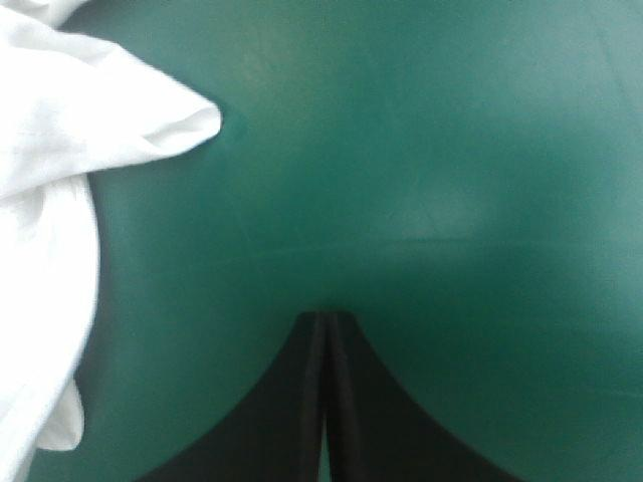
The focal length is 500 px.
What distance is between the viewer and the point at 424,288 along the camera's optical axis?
4.40 inches

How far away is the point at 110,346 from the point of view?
151mm

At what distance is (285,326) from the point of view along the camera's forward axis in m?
0.13

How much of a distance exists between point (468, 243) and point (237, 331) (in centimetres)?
6.4

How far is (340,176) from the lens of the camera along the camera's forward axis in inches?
4.60

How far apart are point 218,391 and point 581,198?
10.2 centimetres

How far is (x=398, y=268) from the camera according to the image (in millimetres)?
113

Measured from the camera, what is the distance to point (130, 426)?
5.96 inches

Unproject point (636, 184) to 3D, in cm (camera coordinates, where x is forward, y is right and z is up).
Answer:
(9.3, 5.9, 0.6)

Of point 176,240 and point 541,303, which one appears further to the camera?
point 176,240

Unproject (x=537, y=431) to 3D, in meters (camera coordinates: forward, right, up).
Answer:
(0.106, 0.046, -0.045)

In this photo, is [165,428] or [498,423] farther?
[165,428]

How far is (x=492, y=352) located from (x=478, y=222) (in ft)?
0.09

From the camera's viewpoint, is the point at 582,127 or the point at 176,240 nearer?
the point at 582,127

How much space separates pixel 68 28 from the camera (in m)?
0.14

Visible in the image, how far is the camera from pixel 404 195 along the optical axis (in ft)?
0.36

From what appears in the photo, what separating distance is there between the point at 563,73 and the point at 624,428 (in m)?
0.07
